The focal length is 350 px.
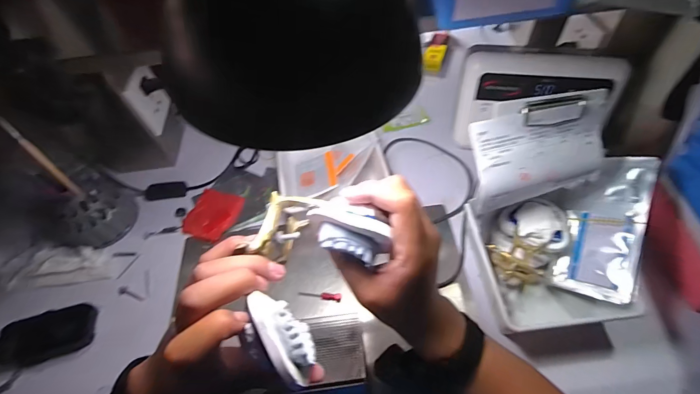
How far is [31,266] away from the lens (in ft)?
1.68

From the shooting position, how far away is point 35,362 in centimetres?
43.4

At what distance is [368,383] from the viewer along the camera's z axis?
392 mm

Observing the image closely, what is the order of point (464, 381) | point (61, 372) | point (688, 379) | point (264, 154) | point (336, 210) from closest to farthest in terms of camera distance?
point (336, 210), point (464, 381), point (688, 379), point (61, 372), point (264, 154)

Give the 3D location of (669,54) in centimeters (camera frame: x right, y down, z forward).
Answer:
(44.1, -19.7, 46.6)

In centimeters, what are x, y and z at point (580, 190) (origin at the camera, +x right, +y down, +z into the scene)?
(29.9, -0.8, 43.7)

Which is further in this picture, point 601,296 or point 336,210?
point 601,296

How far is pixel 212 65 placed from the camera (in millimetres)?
175

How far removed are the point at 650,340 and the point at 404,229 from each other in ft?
1.19

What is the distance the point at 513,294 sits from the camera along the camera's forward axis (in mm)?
438

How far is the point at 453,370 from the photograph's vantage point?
1.048 feet

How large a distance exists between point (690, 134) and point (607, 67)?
0.13 metres

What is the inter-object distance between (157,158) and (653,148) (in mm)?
785

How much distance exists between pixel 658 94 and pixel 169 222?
0.75m

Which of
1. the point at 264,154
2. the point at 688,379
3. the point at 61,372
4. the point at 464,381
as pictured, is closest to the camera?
the point at 464,381

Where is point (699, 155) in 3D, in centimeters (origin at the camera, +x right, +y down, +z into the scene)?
(40.2, -4.7, 38.4)

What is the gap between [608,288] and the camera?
383 mm

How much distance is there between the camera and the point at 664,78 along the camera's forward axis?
1.571 ft

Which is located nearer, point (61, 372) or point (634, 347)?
point (634, 347)

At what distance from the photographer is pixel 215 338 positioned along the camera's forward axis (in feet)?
0.69

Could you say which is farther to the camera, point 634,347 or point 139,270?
point 139,270

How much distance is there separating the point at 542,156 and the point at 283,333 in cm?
32.4

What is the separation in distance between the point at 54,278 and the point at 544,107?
651mm
